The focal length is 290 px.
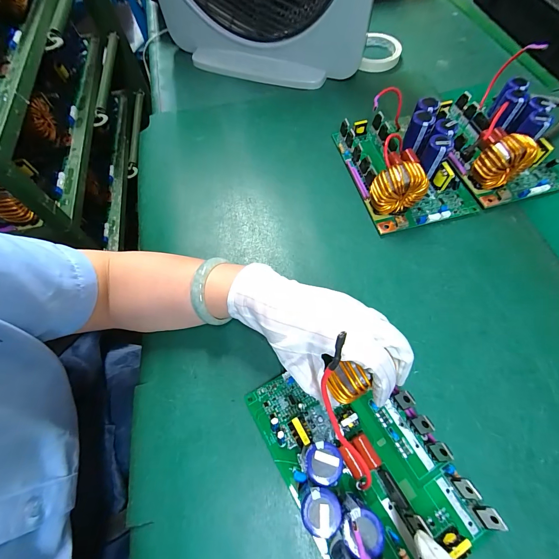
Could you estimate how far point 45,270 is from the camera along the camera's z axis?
257mm

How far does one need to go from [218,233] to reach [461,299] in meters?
0.310

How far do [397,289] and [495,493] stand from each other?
0.205 meters

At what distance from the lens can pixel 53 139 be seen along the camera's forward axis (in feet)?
1.580

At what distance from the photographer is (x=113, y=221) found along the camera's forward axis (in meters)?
0.563

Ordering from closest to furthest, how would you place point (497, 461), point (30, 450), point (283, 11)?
point (30, 450)
point (497, 461)
point (283, 11)

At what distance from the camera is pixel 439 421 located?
0.955 ft

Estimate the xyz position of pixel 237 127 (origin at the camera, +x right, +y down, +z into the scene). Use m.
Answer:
(-0.069, -0.251, 0.486)

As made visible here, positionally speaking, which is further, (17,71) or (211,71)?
(211,71)

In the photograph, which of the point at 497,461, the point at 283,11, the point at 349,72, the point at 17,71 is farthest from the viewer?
the point at 349,72

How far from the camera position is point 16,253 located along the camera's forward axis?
0.244 m

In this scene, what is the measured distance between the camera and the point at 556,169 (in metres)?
0.410

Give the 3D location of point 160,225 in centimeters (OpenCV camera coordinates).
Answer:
(-16.4, -7.4, 40.4)

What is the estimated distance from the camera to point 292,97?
51.7cm

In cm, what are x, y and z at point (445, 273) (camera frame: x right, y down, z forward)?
(20.2, -0.7, 35.9)

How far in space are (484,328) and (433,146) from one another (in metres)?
0.230

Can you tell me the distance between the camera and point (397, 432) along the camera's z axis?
28.1 centimetres

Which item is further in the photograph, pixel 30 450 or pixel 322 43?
pixel 322 43

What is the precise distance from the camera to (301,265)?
0.371 metres

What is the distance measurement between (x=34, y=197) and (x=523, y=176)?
0.640 meters

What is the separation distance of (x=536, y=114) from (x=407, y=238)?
0.791 feet

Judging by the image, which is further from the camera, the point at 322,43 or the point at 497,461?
the point at 322,43

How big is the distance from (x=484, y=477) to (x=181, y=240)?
0.410 metres
